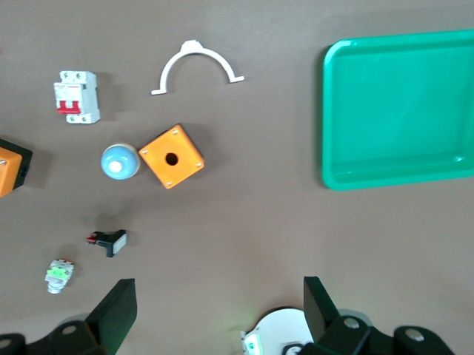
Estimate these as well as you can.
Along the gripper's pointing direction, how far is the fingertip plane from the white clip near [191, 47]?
32.1 centimeters
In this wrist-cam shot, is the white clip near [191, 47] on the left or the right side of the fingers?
Left
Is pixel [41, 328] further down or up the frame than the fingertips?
Down
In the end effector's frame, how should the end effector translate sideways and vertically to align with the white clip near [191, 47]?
Left 6.2 centimeters and up 23.3 centimeters
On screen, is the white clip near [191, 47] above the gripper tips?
Yes
